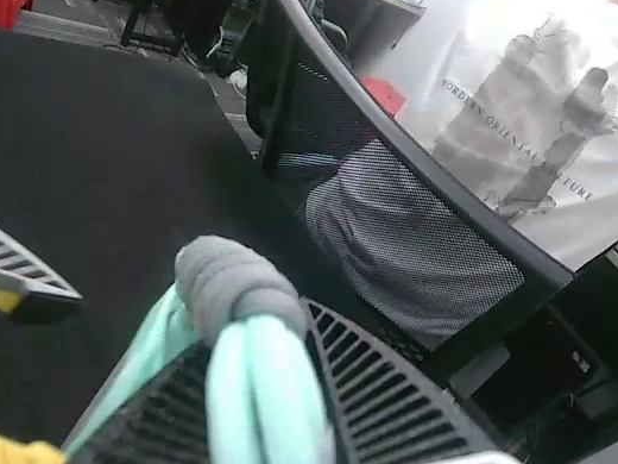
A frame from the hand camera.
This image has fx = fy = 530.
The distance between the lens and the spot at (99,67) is 23.0 inches.
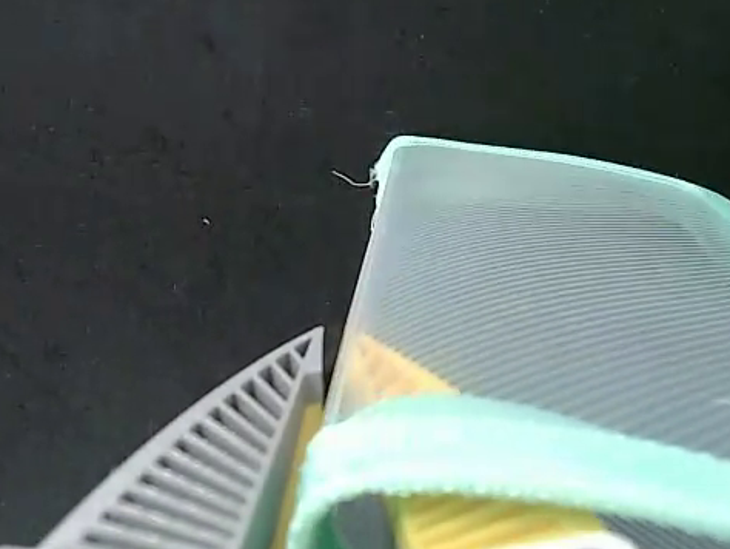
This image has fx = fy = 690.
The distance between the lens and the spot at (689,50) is 9.8 inches.
